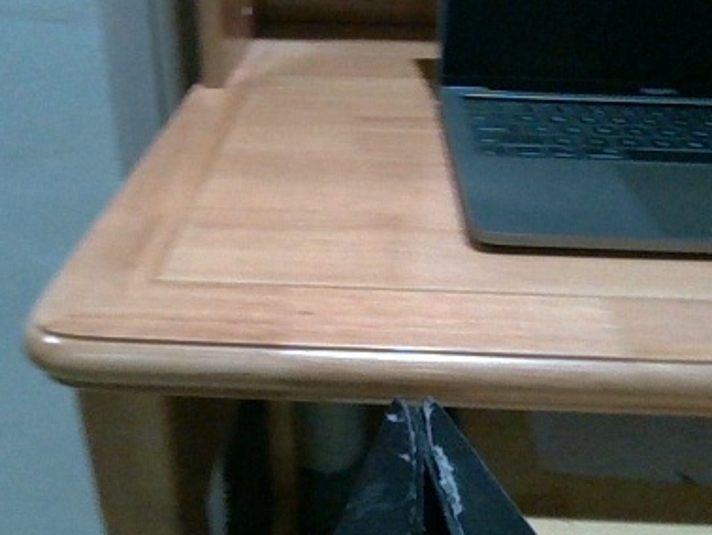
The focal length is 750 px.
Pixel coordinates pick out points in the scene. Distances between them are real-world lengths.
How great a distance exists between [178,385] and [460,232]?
0.492 ft

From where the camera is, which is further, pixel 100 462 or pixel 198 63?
pixel 198 63

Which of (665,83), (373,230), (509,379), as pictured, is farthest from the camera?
(665,83)

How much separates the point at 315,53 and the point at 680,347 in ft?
1.37

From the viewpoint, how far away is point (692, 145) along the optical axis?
1.422 ft

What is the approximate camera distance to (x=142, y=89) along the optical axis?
21.71 inches

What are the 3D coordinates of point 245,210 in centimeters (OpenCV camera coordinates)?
(-5.4, -2.8, 37.2)

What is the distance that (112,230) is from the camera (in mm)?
351

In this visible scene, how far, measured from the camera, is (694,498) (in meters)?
0.32

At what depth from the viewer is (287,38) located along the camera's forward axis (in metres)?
0.64

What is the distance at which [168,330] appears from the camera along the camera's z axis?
11.11 inches

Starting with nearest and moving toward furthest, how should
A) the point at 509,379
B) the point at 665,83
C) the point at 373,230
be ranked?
the point at 509,379 → the point at 373,230 → the point at 665,83

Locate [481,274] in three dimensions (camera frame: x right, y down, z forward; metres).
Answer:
(0.053, 0.003, 0.323)

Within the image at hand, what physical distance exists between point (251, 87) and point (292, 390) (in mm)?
320

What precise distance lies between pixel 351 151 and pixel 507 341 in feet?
0.63

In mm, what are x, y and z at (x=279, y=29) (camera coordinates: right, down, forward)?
(-68, -212, 670)

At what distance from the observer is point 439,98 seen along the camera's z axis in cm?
49.7

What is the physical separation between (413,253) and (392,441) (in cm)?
25.3

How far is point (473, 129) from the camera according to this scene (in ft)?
1.47

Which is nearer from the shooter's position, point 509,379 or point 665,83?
point 509,379

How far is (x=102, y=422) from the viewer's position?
0.999 feet

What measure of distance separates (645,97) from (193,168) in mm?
306

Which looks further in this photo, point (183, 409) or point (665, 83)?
point (665, 83)
